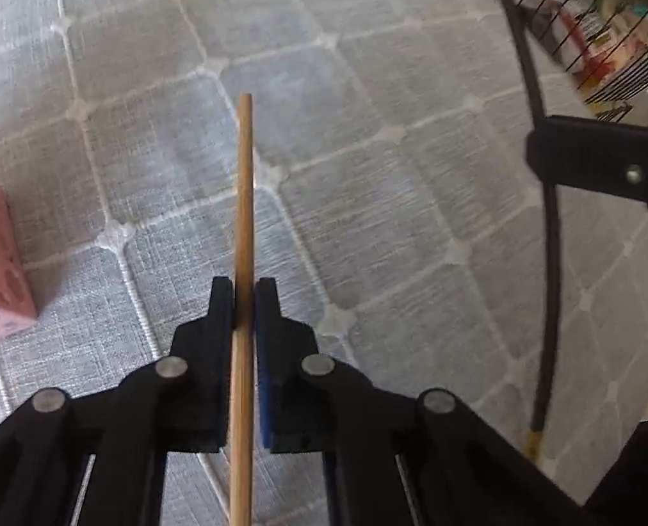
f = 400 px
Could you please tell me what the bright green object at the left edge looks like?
It's pink, not green.
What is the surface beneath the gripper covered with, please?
A grey cloth with a pale lattice pattern
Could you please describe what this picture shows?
A black gripper holds a thin wooden stick upright in the view above a grey cloth with a pale lattice pattern, with a pink object at the left edge and part of a wire basket at the top right.
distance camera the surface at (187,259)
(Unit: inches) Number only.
6.1
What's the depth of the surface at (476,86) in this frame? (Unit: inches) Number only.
8.9
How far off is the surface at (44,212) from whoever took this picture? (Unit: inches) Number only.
5.5
